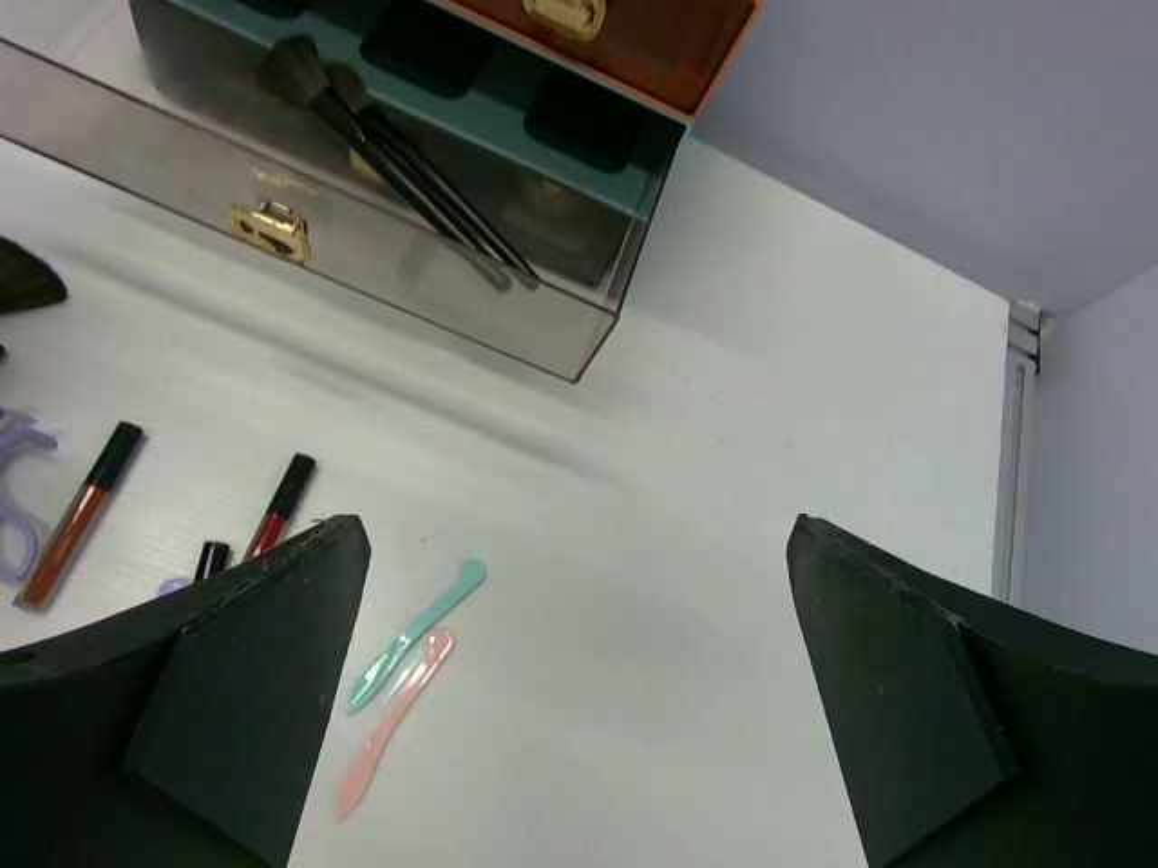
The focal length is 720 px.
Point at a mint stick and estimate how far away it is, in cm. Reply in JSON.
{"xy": [444, 601], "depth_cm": 40.2}
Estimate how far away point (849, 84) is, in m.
0.551
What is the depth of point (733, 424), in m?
0.505
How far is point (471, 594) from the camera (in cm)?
41.0
